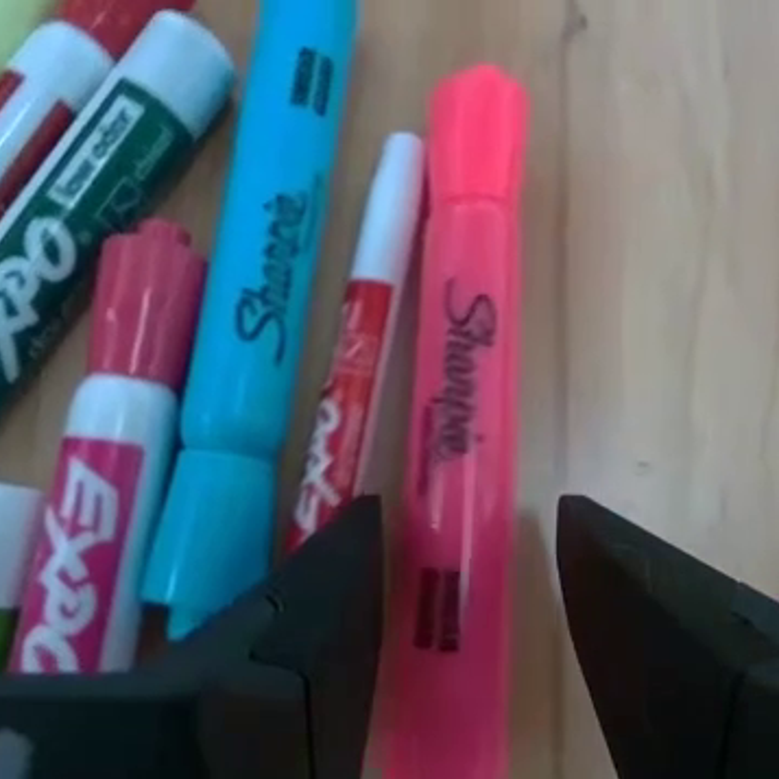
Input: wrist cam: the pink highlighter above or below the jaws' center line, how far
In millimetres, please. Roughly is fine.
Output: Up: 12 millimeters.
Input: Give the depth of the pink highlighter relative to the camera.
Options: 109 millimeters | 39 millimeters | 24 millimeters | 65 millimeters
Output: 109 millimeters
